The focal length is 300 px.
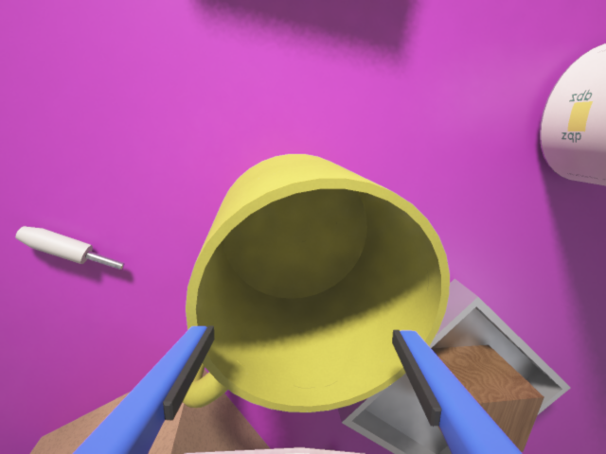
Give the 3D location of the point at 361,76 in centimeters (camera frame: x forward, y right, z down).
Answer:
(15.1, 2.9, -7.6)

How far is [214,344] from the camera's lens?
0.106 meters

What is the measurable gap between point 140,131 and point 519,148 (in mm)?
207

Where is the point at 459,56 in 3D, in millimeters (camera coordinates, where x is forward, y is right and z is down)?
(155, 80, -88)

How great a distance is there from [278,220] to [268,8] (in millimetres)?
99

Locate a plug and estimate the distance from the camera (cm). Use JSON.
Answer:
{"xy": [62, 246], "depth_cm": 14.7}

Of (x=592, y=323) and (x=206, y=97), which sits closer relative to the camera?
(x=206, y=97)

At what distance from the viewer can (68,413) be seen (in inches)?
7.43

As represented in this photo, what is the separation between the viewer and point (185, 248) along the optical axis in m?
0.166

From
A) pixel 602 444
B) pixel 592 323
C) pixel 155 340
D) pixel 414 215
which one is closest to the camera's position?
pixel 414 215

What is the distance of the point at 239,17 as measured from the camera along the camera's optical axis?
0.136 metres

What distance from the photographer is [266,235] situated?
6.54 inches

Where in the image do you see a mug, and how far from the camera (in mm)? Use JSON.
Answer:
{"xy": [311, 287], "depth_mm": 181}

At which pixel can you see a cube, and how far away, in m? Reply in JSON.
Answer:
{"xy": [495, 389], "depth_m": 0.180}

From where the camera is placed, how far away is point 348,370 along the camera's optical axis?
4.92 inches

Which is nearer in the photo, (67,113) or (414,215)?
(414,215)

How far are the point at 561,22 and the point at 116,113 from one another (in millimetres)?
228

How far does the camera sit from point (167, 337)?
0.596 feet

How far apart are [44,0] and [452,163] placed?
0.206m

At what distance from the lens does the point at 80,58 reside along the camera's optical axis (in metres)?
0.132
